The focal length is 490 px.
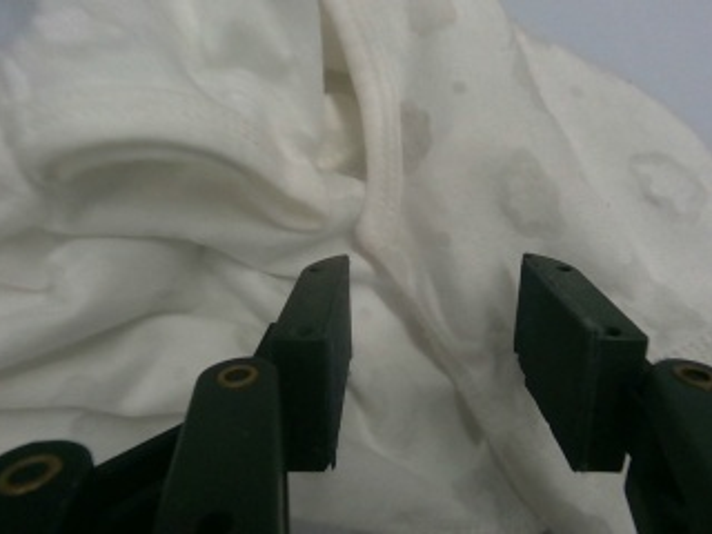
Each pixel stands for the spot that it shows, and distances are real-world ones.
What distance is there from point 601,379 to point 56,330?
101 millimetres

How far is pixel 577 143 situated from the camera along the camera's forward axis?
110 mm

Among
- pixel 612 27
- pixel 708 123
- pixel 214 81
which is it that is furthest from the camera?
pixel 612 27

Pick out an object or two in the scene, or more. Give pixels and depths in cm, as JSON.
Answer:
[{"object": "garment", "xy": [388, 190], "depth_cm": 10.1}]

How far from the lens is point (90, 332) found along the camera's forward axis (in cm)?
10.4

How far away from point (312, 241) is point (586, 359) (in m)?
0.069

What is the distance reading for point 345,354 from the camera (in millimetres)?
88

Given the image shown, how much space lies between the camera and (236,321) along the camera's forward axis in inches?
4.69

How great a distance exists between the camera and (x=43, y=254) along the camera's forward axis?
0.107m

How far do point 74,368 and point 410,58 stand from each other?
96 millimetres

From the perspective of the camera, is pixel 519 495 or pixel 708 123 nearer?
pixel 519 495

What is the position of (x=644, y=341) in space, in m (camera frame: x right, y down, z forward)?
(0.041, 0.011, 0.066)

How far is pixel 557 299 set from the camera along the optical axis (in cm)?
7.6

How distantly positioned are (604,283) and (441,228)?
0.034 meters

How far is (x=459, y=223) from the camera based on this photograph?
0.308ft

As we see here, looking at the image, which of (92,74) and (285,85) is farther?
(285,85)

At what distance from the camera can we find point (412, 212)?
3.87 inches

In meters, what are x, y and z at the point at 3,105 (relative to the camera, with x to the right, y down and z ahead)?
(-0.063, -0.029, 0.090)
